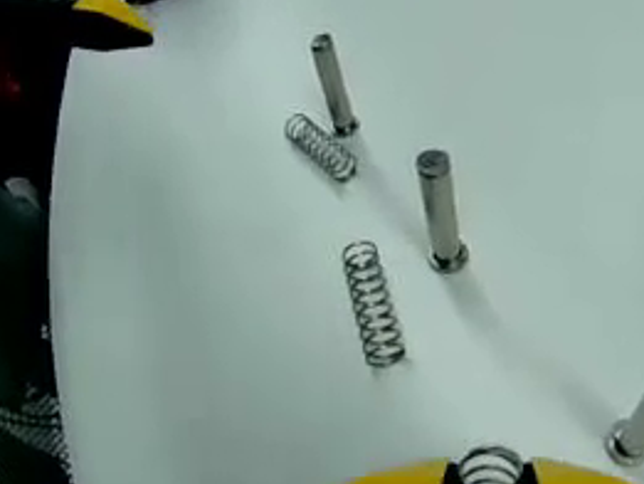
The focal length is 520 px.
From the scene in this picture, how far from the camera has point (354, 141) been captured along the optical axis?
272 millimetres

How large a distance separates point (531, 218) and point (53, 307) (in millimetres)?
259

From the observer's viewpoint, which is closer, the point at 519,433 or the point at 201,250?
the point at 519,433

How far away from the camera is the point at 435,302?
202 millimetres

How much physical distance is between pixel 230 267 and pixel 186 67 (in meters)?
0.21

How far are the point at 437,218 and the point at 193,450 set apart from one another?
135 millimetres

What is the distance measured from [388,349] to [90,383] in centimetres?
14.9

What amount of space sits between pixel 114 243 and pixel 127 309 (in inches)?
1.96

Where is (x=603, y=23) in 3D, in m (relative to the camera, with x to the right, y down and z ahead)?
(0.177, -0.147, 0.284)

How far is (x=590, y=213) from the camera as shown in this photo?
0.20 meters

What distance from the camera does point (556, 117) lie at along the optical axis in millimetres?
243

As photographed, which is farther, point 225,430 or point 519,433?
point 225,430

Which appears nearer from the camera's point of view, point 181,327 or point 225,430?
point 225,430

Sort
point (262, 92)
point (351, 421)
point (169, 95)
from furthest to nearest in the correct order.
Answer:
point (169, 95) → point (262, 92) → point (351, 421)

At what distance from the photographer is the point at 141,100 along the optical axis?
1.214 feet

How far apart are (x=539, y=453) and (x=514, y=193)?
11.8cm

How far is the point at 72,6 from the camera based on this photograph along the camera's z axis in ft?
0.70

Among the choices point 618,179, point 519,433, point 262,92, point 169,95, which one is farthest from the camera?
point 169,95

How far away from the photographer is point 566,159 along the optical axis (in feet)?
0.74

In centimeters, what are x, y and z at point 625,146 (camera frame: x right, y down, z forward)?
(14.6, -4.7, 21.9)

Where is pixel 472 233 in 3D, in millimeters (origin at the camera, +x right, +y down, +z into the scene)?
(64, -4, 216)

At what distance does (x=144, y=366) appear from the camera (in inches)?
8.95

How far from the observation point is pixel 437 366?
0.19 metres
